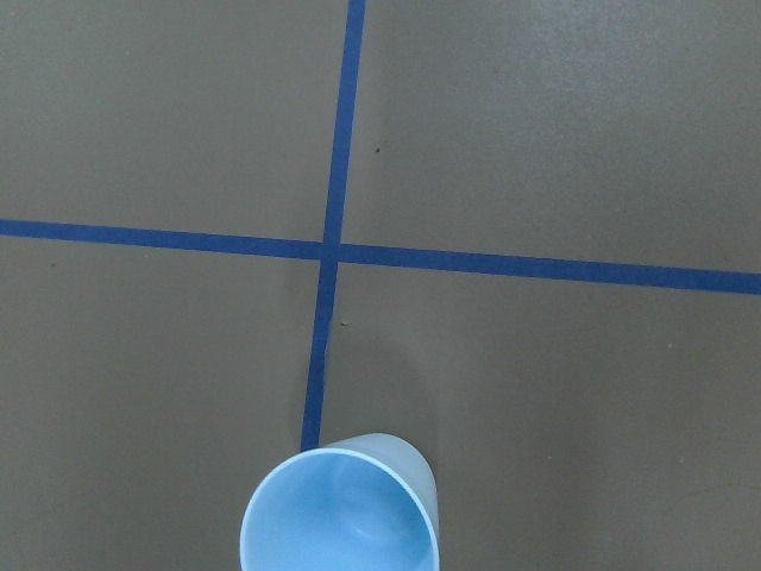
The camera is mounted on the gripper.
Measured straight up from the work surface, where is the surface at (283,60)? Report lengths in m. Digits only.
0.000

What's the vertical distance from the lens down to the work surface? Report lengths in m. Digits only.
0.287

